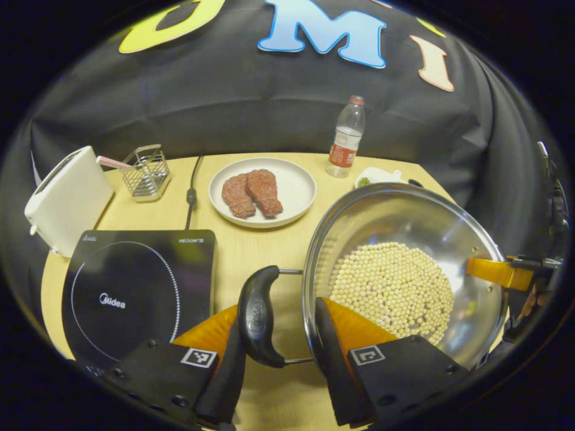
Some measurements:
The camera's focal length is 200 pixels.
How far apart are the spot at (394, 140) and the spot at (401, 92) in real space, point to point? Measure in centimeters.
19.1 centimeters
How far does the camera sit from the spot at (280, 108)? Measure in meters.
0.420 meters
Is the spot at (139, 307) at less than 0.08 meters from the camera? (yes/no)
no
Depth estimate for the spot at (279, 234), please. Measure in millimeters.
324 millimeters
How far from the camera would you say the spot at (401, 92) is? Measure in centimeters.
36.3 centimeters
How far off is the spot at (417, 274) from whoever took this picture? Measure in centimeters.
20.2 centimeters
